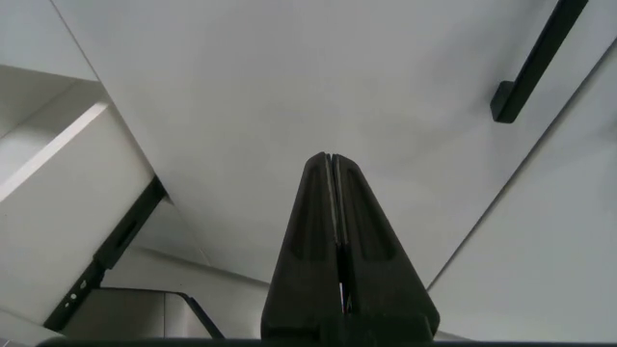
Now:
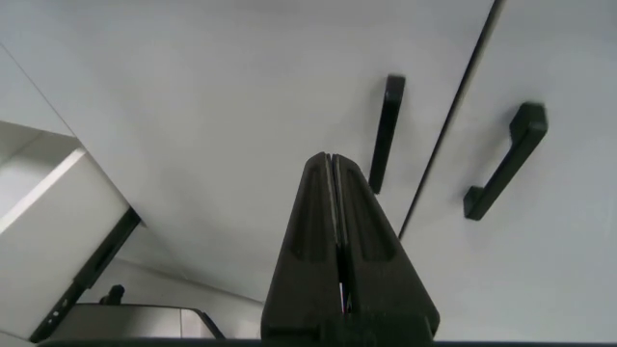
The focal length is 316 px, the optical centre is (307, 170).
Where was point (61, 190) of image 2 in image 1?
[80, 148]
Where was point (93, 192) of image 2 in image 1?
[115, 155]
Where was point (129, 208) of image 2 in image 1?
[154, 178]
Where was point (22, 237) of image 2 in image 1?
[37, 200]
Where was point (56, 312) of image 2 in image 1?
[73, 295]
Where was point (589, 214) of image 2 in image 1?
out of view
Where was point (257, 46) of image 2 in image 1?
out of view
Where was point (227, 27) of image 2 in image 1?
out of view
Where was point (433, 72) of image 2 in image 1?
out of view
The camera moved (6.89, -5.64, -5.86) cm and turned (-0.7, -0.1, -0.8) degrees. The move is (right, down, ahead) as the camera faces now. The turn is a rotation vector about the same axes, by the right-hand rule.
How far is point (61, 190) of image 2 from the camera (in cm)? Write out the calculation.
In image 1: (80, 148)
Lens distortion: small
With the camera's turn undone = (80, 148) rotated by (0.7, 0.1, 0.8) degrees = (81, 141)
Parallax in y = 141 − 190 = -49 px
Pixels from centre = 141 − 170 = -29 px
Depth = (focal length × move down − pixels from centre × move ahead) ÷ parallax = (316 × (-5.64) − (-29) × (-5.86)) ÷ (-49) = (-1782.24 − 169.94) ÷ (-49) = -1952.18 ÷ (-49) = 39.8 cm
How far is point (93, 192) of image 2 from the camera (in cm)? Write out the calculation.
In image 1: (115, 155)
Lens distortion: small
With the camera's turn undone = (115, 155) rotated by (0.7, 0.1, 0.8) degrees = (116, 148)
Parallax in y = 148 − 192 = -44 px
Pixels from centre = 148 − 170 = -22 px
Depth = (focal length × move down − pixels from centre × move ahead) ÷ parallax = (316 × (-5.64) − (-22) × (-5.86)) ÷ (-44) = (-1782.24 − 128.92) ÷ (-44) = -1911.16 ÷ (-44) = 43.4 cm
